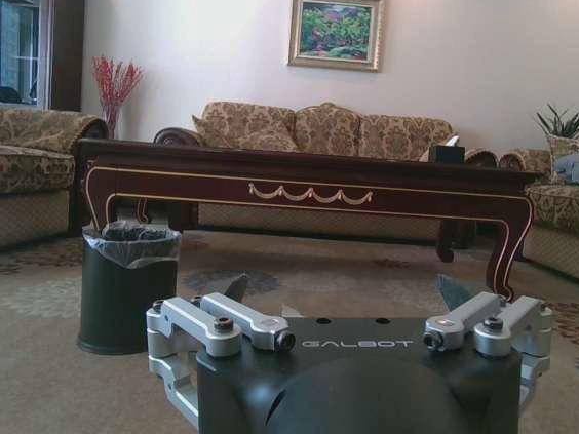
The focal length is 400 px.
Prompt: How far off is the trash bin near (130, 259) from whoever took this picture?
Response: ~91.0 cm

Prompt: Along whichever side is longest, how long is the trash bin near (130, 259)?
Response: ~33.9 cm

